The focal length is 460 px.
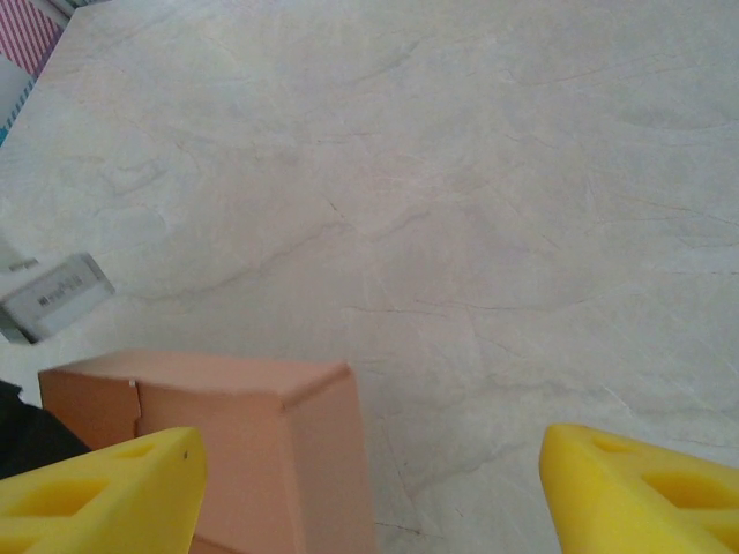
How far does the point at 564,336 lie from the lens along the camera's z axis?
224 mm

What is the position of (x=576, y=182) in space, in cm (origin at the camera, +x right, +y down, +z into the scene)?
(11.6, -5.2, 24.7)

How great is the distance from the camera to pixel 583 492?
0.076m

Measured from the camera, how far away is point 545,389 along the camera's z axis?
21.9 cm

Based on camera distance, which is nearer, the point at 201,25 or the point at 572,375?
the point at 572,375

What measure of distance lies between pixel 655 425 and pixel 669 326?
0.046 meters

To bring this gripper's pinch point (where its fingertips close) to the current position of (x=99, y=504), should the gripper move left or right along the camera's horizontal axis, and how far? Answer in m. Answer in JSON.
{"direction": "left", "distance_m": 0.039}

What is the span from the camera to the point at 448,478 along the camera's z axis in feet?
0.734

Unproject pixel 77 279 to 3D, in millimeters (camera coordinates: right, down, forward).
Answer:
(-132, 1, 208)

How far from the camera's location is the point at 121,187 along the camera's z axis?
424mm

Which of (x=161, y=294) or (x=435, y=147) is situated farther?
(x=161, y=294)

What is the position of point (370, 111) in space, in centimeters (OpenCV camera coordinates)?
(0.4, -12.1, 32.7)

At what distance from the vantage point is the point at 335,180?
1.046ft

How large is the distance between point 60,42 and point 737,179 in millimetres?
743

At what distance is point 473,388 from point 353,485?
0.295 ft

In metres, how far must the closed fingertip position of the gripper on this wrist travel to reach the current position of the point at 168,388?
0.106

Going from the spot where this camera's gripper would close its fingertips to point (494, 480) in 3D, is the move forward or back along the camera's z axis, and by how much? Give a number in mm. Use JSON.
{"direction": "forward", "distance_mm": 122}

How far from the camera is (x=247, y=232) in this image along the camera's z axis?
0.337m

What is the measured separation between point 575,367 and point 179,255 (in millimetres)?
293

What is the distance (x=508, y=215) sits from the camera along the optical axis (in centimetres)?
25.7

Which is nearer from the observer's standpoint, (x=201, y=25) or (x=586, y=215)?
(x=586, y=215)

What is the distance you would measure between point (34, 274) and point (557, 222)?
0.254 metres

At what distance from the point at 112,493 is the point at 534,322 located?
0.207 meters

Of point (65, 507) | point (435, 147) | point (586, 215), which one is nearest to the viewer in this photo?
point (65, 507)

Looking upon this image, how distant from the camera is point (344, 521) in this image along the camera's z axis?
0.542ft

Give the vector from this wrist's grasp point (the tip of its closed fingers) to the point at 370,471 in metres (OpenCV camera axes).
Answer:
(0.002, 0.068, 0.148)

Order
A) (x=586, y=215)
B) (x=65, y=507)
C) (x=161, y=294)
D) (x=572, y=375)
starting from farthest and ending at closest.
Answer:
(x=161, y=294) > (x=586, y=215) > (x=572, y=375) > (x=65, y=507)
